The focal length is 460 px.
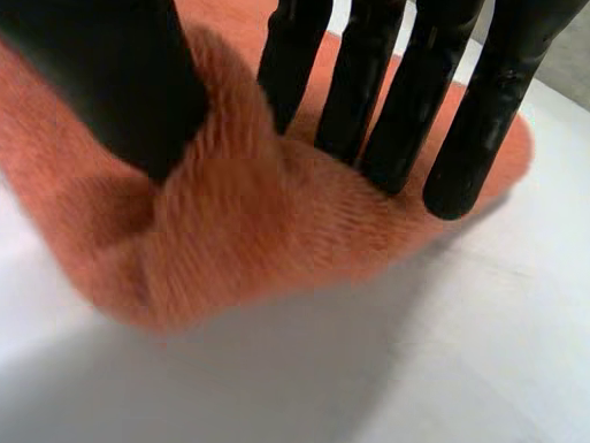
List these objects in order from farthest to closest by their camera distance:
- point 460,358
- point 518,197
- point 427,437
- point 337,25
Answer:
1. point 337,25
2. point 518,197
3. point 460,358
4. point 427,437

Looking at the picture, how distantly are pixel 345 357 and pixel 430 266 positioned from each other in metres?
0.06

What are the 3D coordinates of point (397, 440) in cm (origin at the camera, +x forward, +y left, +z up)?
(11.4, -2.6, -5.5)

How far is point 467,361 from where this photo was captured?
5.64 inches

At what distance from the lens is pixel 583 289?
0.667 feet

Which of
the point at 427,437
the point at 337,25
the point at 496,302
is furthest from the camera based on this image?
the point at 337,25

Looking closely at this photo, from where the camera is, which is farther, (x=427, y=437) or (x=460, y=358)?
(x=460, y=358)

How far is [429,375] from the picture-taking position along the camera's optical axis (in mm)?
134

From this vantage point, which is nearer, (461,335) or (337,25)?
(461,335)

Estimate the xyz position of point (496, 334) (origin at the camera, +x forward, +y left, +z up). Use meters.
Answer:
(0.158, -0.071, -0.040)

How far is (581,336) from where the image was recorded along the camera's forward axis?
17.6 centimetres

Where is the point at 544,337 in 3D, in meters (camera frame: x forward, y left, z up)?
(0.167, -0.094, -0.044)

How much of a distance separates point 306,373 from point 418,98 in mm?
80

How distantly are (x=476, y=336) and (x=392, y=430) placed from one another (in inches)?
2.15

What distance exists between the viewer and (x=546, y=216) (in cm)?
24.7

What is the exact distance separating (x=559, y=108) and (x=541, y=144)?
0.578ft

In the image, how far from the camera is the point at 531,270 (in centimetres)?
19.8

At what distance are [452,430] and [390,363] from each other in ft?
0.08

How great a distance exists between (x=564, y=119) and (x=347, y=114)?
1.319 ft

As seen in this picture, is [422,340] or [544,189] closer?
[422,340]

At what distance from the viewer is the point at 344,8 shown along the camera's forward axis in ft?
1.37

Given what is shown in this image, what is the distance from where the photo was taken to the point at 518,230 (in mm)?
221

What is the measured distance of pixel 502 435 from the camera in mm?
127
